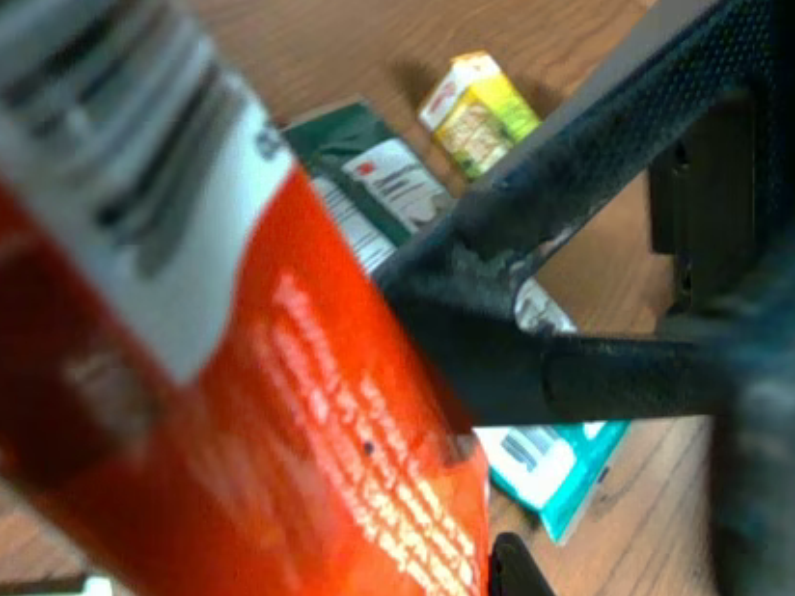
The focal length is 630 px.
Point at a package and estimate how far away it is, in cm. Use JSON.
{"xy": [477, 114], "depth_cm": 43.8}
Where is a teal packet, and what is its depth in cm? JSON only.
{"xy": [388, 199], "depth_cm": 41.3}
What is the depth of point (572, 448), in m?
0.41
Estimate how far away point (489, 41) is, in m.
0.57
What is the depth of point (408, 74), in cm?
49.6
